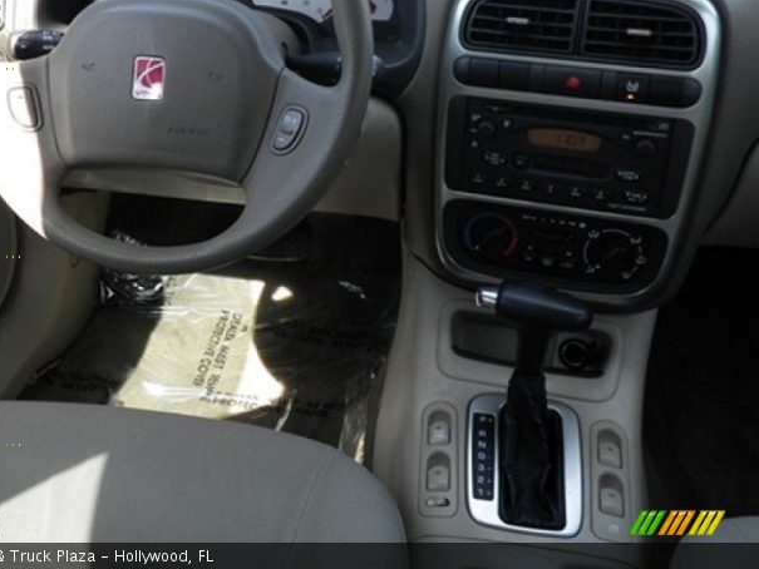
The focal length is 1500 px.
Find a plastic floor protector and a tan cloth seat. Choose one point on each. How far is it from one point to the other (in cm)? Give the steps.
Plastic floor protector: at (240, 346), depth ≈ 185.7 cm
Tan cloth seat: at (103, 478), depth ≈ 122.7 cm
Gap across the image ≈ 11.3 cm
Depth gap = 185.7 − 122.7 = 63.0 cm
Distance = √(gap across the image² + depth gap²) = √(11.3² + 63.0²) = 64.0 cm
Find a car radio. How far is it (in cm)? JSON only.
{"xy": [566, 157], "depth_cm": 141.3}
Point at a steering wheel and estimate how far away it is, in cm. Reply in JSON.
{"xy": [161, 80], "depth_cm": 125.5}
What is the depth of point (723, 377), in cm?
180.8
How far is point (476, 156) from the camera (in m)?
1.438
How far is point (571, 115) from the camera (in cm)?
139.4
